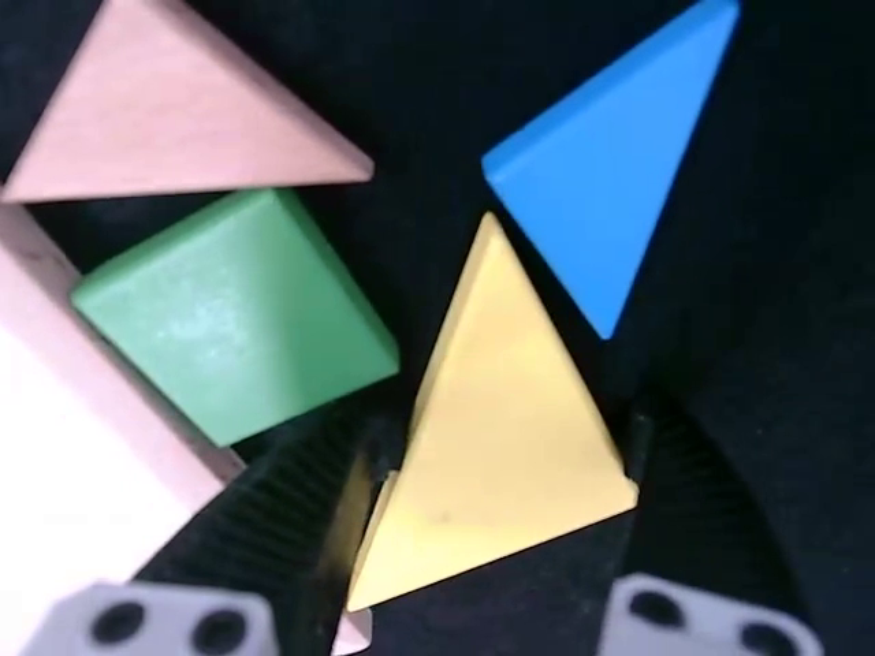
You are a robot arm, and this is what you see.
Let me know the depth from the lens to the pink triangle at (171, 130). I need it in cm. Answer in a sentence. Along the camera's viewing axis, the pink triangle at (171, 130) is 7.3 cm out.
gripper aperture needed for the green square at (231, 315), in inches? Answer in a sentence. To fit around the green square at (231, 315), the fingers should spread 1.4 in.
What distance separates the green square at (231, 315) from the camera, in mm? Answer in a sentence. The green square at (231, 315) appears at a camera distance of 88 mm.
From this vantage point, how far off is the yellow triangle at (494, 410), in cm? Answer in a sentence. From the viewpoint of this photo, the yellow triangle at (494, 410) is 10.5 cm away.
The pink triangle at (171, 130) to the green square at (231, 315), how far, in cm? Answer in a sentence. The real-world distance between the pink triangle at (171, 130) and the green square at (231, 315) is approximately 2.6 cm.
